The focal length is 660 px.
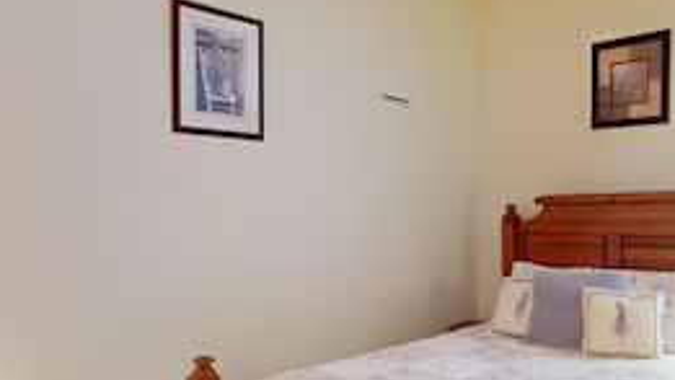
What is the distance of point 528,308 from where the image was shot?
293 cm

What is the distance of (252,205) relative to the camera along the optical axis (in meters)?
3.00

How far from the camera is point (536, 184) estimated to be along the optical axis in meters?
3.69

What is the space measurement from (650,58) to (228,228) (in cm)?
220

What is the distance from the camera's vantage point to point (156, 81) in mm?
2782

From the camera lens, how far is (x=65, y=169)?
255 centimetres

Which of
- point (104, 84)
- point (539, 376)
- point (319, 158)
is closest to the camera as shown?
point (539, 376)

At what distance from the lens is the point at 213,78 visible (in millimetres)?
2923

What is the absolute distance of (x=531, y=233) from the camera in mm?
3566

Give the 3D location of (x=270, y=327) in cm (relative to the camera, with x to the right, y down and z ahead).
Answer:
(-28, 63, 300)

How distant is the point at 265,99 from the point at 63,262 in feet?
3.56

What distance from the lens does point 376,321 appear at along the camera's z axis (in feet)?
11.2

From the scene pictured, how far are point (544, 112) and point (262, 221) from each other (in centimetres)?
175

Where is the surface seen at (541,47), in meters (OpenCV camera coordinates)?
(1.18, -0.80, 3.74)

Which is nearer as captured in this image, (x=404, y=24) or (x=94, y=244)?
(x=94, y=244)

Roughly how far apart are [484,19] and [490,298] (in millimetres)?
1696

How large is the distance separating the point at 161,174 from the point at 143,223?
21 centimetres

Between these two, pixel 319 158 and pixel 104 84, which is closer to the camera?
pixel 104 84

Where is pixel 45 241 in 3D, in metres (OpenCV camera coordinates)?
(-0.98, 0.20, 2.49)

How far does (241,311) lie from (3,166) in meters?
1.02

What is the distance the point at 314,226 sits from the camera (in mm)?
3200

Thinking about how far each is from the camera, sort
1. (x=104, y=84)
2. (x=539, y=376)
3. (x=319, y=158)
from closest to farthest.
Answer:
1. (x=539, y=376)
2. (x=104, y=84)
3. (x=319, y=158)
